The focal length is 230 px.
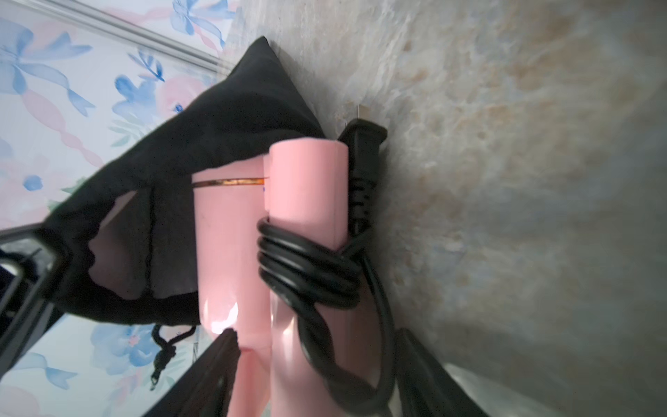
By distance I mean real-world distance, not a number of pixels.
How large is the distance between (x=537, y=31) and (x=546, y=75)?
0.042 feet

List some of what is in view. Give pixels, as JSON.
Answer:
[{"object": "pink hair dryer", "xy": [231, 252]}]

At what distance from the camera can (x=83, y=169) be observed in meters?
0.55

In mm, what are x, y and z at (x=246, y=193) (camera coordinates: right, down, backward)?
(-34, -7, -110)

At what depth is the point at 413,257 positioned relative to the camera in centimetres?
8.9

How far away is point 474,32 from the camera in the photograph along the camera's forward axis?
79 millimetres

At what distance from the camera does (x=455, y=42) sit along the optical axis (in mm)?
84

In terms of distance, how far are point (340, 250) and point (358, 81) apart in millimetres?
88

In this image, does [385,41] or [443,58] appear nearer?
[443,58]

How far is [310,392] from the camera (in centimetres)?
9.0

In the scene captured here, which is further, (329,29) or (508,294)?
(329,29)

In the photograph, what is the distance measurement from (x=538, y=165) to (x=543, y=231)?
17 millimetres

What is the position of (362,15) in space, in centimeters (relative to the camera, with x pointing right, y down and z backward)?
(2.4, -9.9, -12.9)

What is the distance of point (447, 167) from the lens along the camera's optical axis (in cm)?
8.2

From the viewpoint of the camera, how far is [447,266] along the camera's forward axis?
3.10 inches

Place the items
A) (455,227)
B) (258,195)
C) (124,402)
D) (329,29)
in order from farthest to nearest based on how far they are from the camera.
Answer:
(124,402) → (329,29) → (258,195) → (455,227)

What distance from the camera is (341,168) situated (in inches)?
3.80

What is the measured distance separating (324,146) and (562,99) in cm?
6.9
